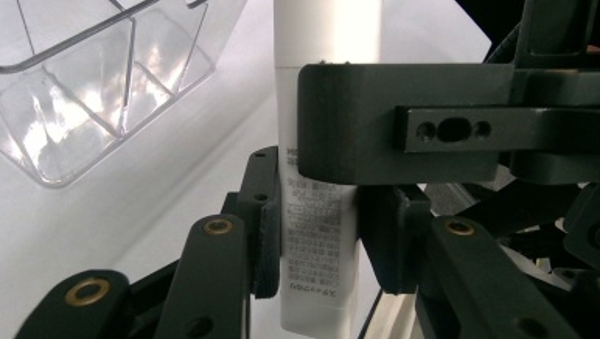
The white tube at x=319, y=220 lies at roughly 8.9 cm from the camera.
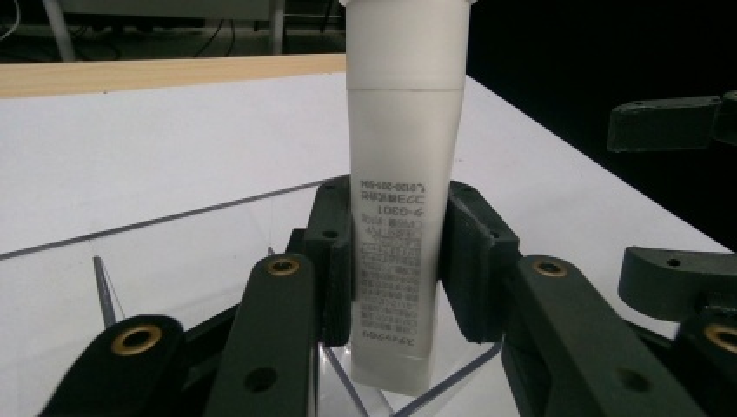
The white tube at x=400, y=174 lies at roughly 8.5 cm from the camera.
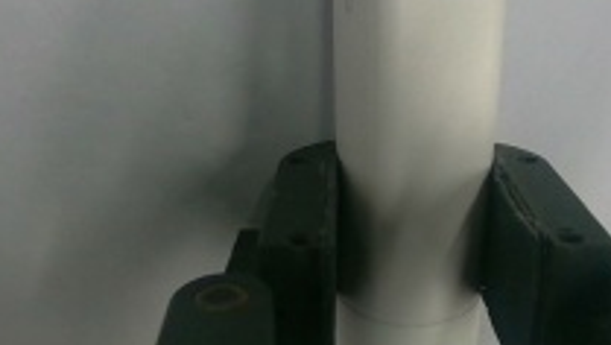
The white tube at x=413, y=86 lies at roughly 7.9 cm from the camera.
